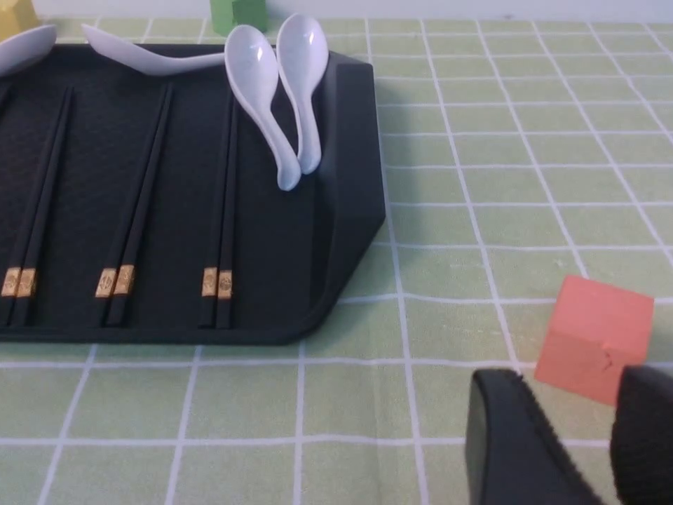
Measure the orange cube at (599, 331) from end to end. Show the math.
Physical span ≈ 5.1 cm
Endpoints: (581, 396), (613, 286)
Span in the image = sqrt((613 - 581)^2 + (396 - 286)^2) = 115 px
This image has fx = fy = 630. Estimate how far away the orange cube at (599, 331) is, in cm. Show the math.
Distance from the camera = focal length * physical span / span in the image = 630 * 5.1 / 115 = 27.9 cm
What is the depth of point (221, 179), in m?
0.402
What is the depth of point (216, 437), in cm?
27.1
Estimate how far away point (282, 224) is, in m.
0.371
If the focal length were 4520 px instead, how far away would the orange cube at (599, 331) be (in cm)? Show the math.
Distance from the camera = focal length * physical span / span in the image = 4520 * 5.1 / 115 = 200.5 cm
